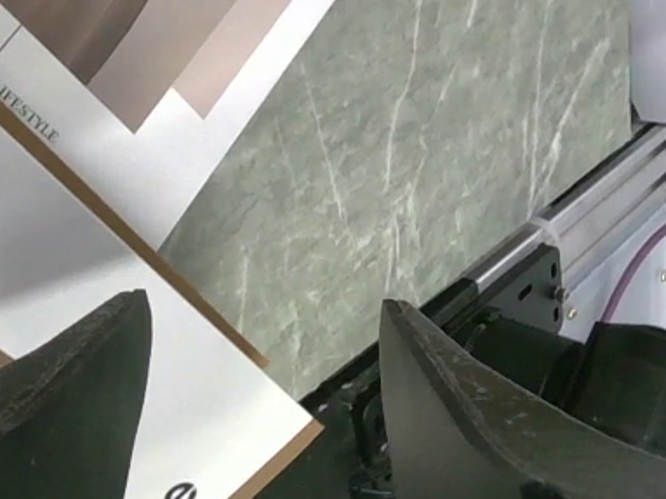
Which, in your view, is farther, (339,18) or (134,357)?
(339,18)

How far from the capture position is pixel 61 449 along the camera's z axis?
94 mm

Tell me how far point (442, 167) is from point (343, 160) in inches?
3.15

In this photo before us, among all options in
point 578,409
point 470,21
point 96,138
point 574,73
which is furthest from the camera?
point 574,73

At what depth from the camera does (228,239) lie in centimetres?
32.0

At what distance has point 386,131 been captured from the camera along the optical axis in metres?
0.379

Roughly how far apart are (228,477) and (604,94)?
16.34 inches

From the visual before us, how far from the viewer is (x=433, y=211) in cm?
42.1

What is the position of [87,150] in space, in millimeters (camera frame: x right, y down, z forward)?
(-73, -29, 218)

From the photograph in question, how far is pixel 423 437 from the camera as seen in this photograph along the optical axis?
103mm

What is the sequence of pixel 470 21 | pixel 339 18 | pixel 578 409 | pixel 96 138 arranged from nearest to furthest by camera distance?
pixel 96 138, pixel 339 18, pixel 578 409, pixel 470 21

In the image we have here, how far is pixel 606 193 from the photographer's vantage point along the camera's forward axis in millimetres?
567

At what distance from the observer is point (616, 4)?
524mm

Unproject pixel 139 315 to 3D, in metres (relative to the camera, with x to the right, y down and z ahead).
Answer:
(-0.036, 0.012, 0.140)

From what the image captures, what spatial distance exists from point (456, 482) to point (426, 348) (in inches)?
1.25

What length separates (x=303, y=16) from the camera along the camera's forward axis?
0.267 metres

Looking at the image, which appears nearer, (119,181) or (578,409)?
(119,181)

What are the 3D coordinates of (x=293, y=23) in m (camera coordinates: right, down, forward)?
(-0.014, -0.080, 0.264)

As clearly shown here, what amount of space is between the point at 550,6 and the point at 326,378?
267 mm

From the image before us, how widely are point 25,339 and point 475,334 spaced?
313 mm

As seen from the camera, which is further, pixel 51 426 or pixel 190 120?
pixel 190 120

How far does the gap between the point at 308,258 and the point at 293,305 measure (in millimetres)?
23

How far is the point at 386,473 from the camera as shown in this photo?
0.418 metres
